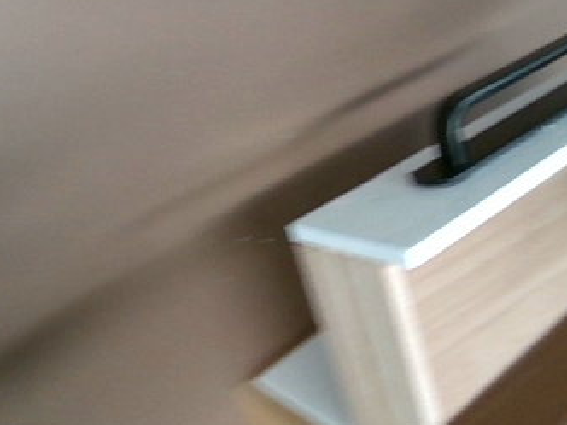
the surface at [526, 46] depth (from camera) (inches):
23.4
the top drawer near [530, 161] depth (from camera) (inches):
12.4
the surface at [292, 67] depth (from camera) (inches):
17.2
the surface at [72, 149] depth (from camera) (inches):
13.8
